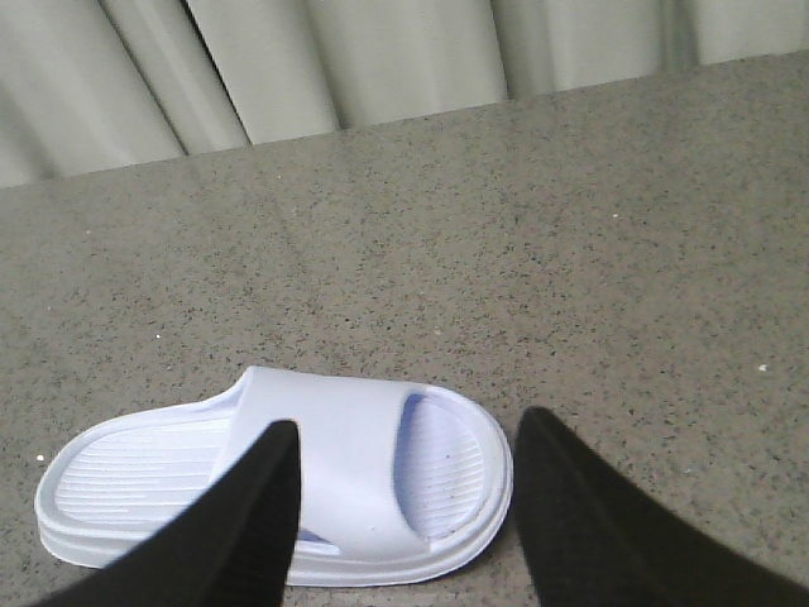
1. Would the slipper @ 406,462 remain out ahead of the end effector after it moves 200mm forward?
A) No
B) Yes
A
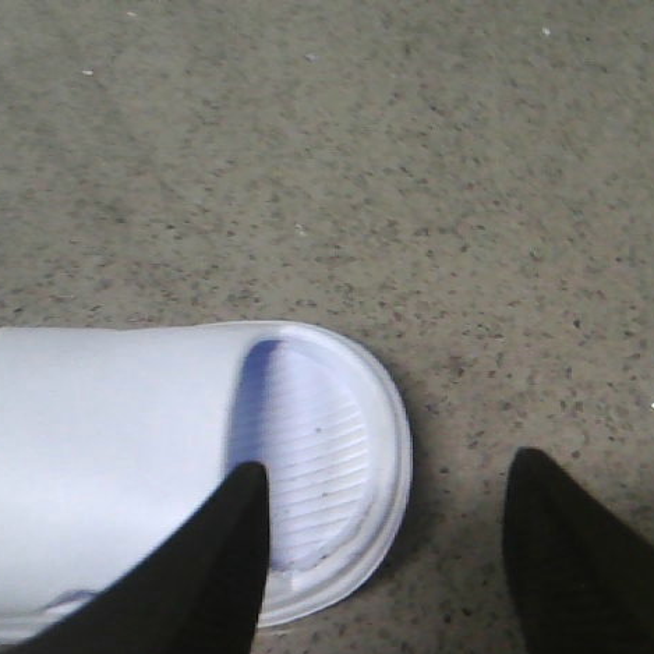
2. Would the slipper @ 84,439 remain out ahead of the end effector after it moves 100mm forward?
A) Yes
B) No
B
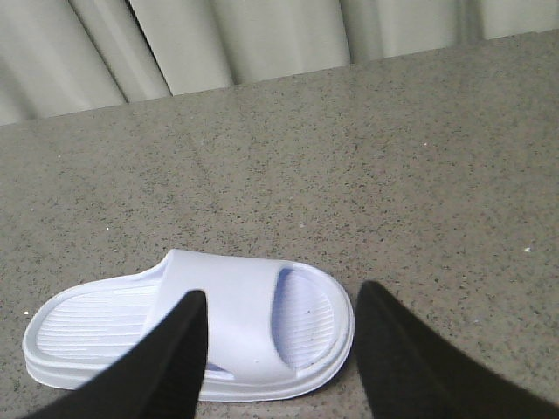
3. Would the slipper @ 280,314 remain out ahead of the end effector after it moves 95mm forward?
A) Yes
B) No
A
